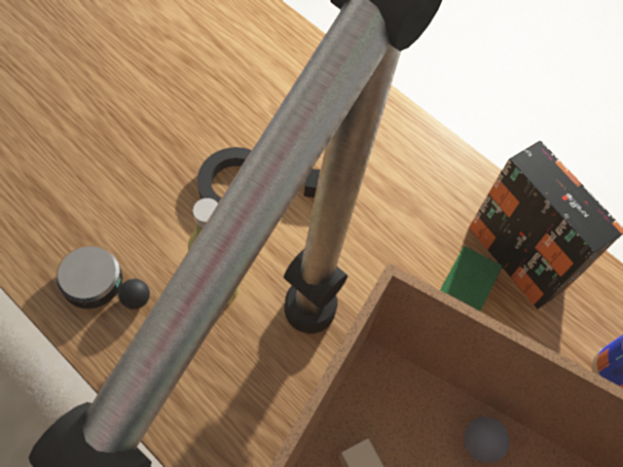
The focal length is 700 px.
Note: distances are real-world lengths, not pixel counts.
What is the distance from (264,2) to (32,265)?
0.610m

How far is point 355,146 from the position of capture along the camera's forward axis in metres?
0.607

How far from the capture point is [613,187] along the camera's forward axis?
1.842m

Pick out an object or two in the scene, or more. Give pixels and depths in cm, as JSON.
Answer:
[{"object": "ball", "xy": [487, 440], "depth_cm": 86.2}, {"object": "can", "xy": [89, 276], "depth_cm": 95.0}, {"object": "sponge", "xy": [471, 278], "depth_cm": 99.3}]

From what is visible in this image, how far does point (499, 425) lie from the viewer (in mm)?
876

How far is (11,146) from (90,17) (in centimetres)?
28.1

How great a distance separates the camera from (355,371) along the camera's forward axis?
947 mm

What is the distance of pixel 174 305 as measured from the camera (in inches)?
18.21

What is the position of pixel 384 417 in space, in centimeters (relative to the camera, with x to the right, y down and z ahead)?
(9.6, 24.4, 92.1)

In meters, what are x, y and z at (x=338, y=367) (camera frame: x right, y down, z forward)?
(0.028, 0.139, 0.725)

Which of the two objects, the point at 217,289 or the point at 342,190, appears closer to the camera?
the point at 217,289

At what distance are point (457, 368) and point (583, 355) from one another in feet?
0.711

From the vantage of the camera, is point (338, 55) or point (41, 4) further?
point (41, 4)

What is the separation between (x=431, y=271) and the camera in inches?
40.36

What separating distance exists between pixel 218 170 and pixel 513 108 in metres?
1.145

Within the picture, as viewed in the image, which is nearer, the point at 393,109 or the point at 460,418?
the point at 460,418

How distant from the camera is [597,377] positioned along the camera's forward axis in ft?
2.422

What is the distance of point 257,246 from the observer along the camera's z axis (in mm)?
473
